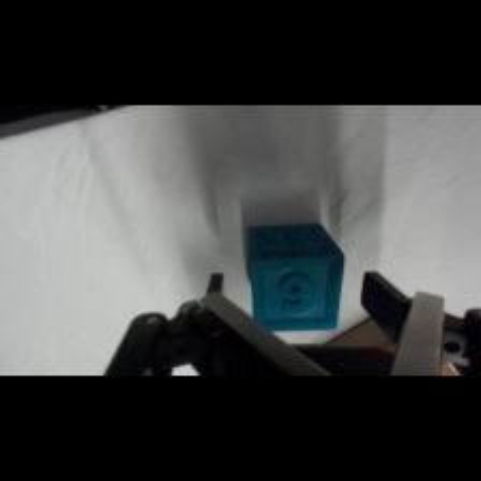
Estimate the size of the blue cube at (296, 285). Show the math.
Real size: about 7.1 cm
Opposite edges: (296, 226), (296, 329)
Size in the image = 329 - 226 = 103 px
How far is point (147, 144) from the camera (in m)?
0.177
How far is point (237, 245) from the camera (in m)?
0.205
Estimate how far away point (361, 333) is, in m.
0.224
